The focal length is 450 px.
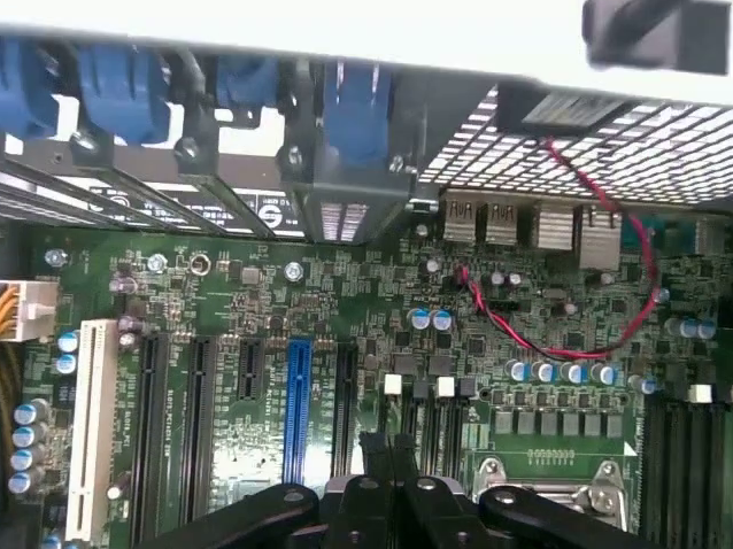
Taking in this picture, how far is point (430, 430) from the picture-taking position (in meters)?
0.196

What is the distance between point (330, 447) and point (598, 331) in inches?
5.24

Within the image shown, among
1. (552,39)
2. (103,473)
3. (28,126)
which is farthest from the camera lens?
(103,473)

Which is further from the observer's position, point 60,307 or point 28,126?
point 60,307

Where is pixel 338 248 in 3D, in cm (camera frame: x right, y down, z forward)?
(-1.2, -1.1, 20.1)

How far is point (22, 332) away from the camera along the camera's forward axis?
16.8 cm

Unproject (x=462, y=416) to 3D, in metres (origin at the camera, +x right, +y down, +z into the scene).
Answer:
(0.042, 0.062, 0.197)

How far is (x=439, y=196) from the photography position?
0.176 m

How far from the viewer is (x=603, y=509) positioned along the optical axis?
19.9cm

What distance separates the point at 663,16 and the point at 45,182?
0.125 m

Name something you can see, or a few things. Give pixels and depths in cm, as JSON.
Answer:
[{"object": "motherboard", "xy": [379, 296], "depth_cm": 20.1}]

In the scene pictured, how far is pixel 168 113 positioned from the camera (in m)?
0.083

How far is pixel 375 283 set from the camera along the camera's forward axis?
0.660 ft

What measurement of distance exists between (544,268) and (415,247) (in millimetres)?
61

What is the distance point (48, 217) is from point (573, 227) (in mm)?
202

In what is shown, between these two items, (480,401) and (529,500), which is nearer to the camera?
(529,500)

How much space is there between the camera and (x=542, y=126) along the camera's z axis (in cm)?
7.3

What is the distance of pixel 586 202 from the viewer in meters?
0.175
